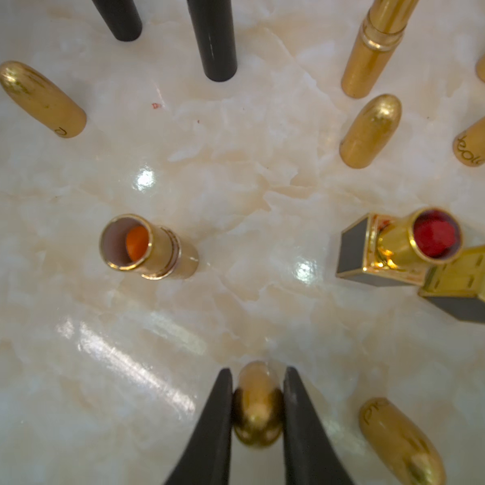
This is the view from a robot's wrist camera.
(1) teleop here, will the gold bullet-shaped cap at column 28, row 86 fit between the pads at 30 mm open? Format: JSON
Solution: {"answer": true}
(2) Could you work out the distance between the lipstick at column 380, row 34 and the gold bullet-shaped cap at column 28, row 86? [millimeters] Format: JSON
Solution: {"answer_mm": 159}
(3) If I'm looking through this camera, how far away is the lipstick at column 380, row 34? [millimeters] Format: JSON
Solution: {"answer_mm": 118}
